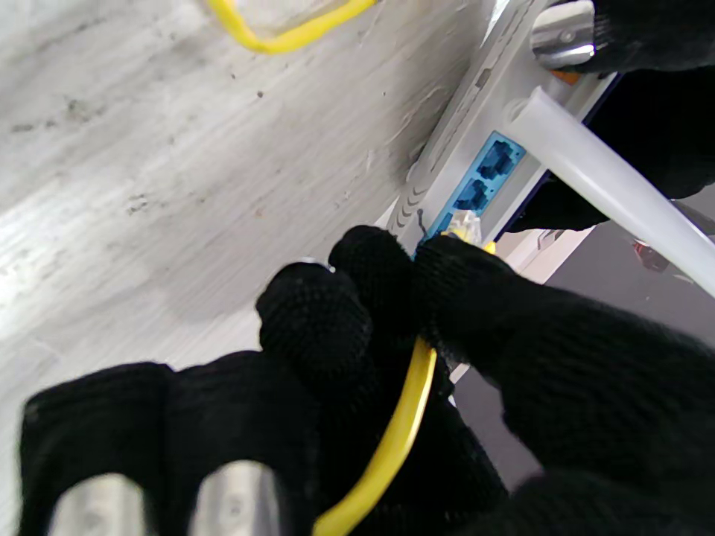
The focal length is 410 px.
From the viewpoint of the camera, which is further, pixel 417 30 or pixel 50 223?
pixel 417 30

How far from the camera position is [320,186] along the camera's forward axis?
189mm

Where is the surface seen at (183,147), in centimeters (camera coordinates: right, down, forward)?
(-5.2, -3.6, 12.3)

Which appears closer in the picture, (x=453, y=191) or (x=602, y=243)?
(x=453, y=191)

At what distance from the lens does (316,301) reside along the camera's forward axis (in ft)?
0.284

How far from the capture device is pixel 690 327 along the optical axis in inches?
21.98

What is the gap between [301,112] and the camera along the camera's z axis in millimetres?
152

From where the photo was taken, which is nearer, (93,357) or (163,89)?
(163,89)

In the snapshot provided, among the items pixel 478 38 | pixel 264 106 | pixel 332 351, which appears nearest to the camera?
pixel 332 351

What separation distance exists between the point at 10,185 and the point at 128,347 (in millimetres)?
78

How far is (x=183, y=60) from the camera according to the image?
0.353 feet

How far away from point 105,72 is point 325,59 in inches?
2.93

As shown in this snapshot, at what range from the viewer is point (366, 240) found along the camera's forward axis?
111 mm

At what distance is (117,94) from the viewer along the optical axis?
10.0 cm

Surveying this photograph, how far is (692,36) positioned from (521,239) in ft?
1.951

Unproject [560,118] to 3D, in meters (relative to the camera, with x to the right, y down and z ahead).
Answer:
(0.055, -0.040, 0.108)

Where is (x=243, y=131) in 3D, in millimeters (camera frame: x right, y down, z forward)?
(-38, -46, 137)

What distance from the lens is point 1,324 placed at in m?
0.112

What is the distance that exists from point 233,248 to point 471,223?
94 millimetres

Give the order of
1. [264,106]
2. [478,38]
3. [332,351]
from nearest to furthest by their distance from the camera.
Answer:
1. [332,351]
2. [264,106]
3. [478,38]

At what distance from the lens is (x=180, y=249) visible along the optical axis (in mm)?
146

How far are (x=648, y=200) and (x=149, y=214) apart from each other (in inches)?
5.89

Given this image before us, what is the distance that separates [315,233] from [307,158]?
0.048 metres
